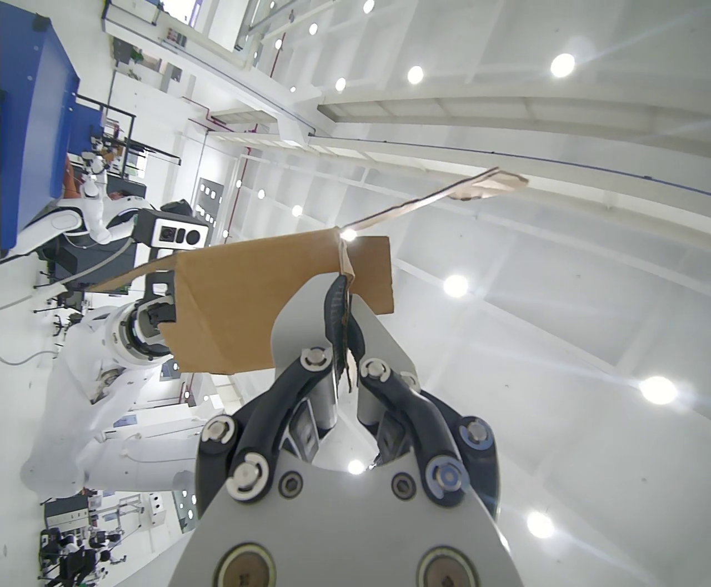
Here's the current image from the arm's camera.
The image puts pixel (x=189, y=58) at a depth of 4.76 m.
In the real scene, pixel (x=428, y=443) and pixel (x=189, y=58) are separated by 7.31 m, point to point.
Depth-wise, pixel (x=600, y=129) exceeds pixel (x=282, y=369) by 3.00 m.
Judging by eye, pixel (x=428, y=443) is 0.07 m from the camera.
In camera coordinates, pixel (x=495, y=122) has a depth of 4.05 m.
